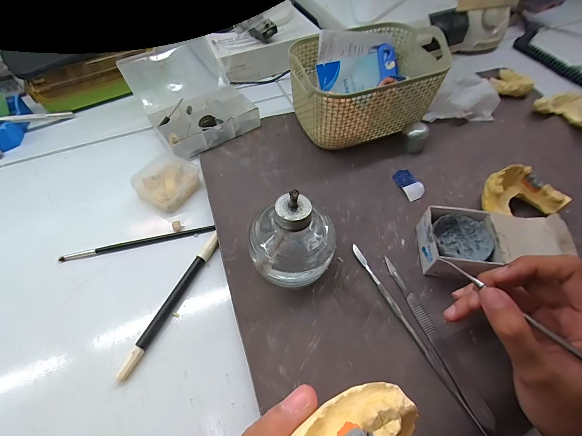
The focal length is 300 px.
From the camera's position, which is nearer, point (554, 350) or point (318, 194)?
point (554, 350)

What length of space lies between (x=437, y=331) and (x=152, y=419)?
22.8 centimetres

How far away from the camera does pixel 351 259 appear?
28.6 cm

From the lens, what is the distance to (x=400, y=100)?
0.325m

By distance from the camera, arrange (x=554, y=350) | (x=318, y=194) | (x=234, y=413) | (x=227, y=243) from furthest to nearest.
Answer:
(x=318, y=194)
(x=227, y=243)
(x=234, y=413)
(x=554, y=350)

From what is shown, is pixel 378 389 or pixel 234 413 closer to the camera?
pixel 378 389

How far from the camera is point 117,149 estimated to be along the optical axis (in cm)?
36.0

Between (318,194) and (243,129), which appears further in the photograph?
(243,129)

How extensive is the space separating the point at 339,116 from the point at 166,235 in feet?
0.697

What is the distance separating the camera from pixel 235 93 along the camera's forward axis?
1.274 ft

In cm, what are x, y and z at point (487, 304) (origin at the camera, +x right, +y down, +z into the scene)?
(13.1, 5.7, 20.2)

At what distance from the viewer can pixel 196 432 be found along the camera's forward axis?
213mm

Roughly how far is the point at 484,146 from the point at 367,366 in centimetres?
30.5

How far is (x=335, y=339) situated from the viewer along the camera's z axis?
247mm

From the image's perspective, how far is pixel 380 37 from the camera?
38.2cm

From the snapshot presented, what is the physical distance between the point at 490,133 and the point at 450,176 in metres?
0.100

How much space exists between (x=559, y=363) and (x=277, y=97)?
39.6 cm

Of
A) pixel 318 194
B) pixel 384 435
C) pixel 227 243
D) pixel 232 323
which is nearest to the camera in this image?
pixel 384 435

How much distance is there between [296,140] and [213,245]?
0.557 feet

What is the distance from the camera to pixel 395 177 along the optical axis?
343 mm

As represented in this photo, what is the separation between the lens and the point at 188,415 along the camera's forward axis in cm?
21.9

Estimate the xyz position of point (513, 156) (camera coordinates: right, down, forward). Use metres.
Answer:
(0.265, -0.074, 0.361)

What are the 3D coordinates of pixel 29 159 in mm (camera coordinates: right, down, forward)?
(-304, -68, 353)
